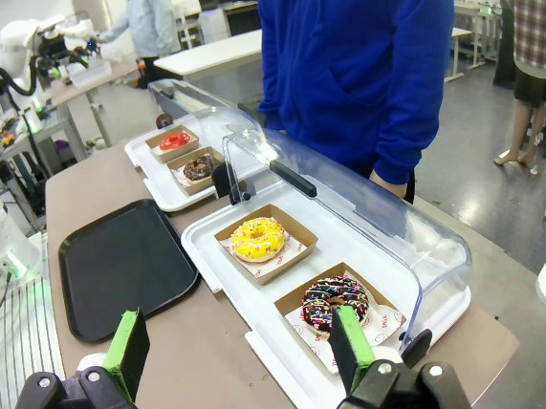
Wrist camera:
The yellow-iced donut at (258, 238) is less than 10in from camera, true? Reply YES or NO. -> NO
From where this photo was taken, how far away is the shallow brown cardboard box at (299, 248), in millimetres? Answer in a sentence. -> The shallow brown cardboard box at (299, 248) lies at roughly 587mm from the camera.
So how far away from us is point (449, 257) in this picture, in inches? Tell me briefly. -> Along the camera's viewing axis, point (449, 257) is 13.2in out.
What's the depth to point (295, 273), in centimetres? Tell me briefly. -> The camera is separated from point (295, 273) by 55.2cm.
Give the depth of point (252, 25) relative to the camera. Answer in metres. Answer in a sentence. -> Seen from the camera, point (252, 25) lies at a depth of 4.337m.
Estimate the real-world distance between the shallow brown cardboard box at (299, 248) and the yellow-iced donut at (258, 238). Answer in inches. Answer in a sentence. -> The vector from the shallow brown cardboard box at (299, 248) to the yellow-iced donut at (258, 238) has a length of 2.9in.
